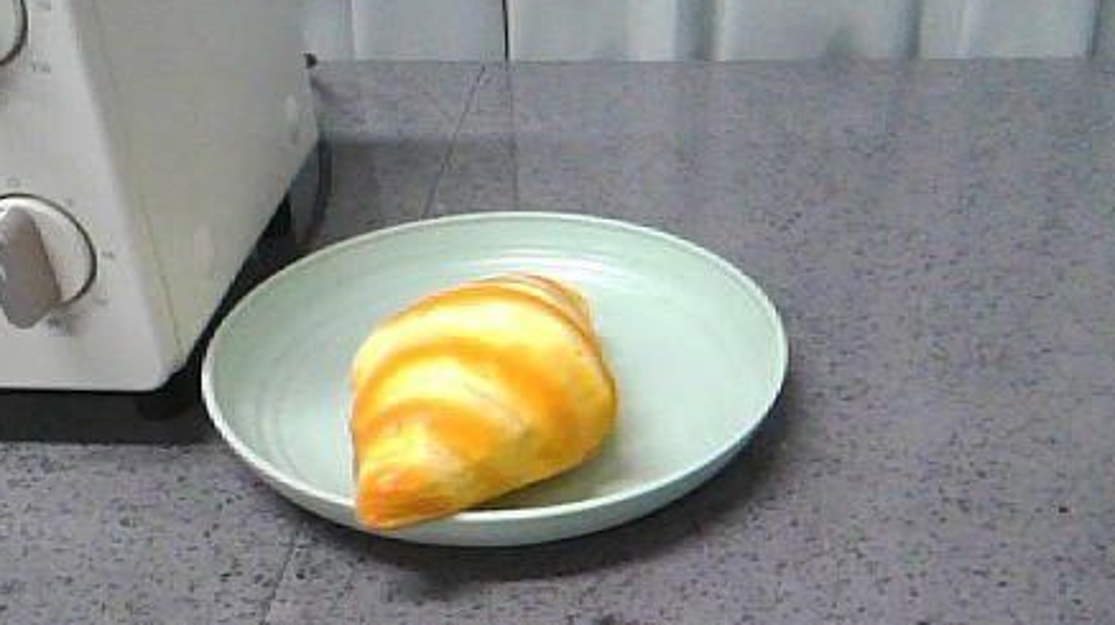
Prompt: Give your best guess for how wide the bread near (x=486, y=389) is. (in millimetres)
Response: 78 mm.

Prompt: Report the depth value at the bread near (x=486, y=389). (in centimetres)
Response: 35.3 cm.

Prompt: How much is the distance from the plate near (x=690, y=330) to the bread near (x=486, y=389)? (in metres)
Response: 0.130 m.

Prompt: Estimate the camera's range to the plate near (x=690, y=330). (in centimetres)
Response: 46.1 cm.

